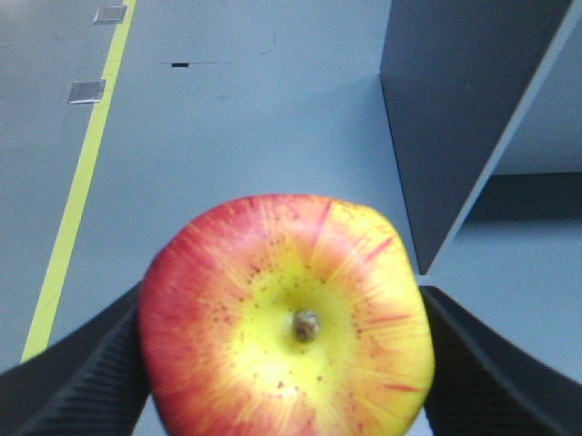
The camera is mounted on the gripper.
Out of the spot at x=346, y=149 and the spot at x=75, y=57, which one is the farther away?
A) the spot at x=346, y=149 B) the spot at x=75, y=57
B
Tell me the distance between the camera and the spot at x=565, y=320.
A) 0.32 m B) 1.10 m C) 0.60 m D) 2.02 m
B
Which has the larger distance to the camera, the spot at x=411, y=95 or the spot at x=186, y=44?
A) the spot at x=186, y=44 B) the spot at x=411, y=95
A
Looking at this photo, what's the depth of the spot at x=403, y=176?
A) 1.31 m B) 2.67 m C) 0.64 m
A
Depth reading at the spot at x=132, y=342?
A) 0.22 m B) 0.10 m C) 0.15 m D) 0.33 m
B
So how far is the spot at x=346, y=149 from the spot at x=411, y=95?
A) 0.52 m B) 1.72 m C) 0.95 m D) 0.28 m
D
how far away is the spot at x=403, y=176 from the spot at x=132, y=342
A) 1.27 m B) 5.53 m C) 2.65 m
A
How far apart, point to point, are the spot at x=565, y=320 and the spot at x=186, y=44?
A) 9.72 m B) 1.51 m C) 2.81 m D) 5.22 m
B
